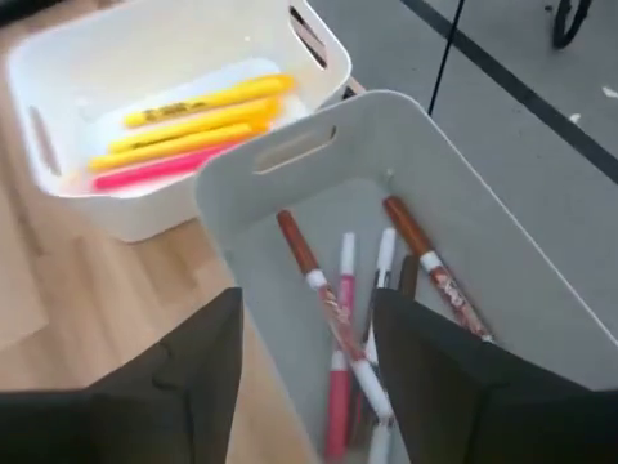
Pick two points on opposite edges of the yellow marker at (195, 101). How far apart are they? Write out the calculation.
Real span ≈ 13.6 cm
Edges: (125, 118), (292, 80)
Span in the image = sqrt((292 - 125)^2 + (118 - 80)^2) = 171 px
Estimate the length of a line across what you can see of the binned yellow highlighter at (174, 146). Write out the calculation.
Real span ≈ 13.9 cm
Edges: (87, 165), (267, 126)
Span in the image = sqrt((267 - 87)^2 + (165 - 126)^2) = 184 px
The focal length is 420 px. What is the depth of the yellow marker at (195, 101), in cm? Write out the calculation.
Depth = focal length * real span / span in the image = 420 * 13.6 / 171 = 33.4 cm
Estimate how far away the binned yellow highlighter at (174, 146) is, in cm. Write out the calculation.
Depth = focal length * real span / span in the image = 420 * 13.9 / 184 = 31.7 cm
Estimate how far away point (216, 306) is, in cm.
9.1
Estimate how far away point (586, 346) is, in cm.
19.1
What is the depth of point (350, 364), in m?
0.247
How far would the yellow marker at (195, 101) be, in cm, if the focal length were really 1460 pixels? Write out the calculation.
Depth = focal length * real span / span in the image = 1460 * 13.6 / 171 = 116.1 cm
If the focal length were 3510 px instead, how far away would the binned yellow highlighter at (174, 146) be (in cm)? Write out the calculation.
Depth = focal length * real span / span in the image = 3510 * 13.9 / 184 = 265.2 cm
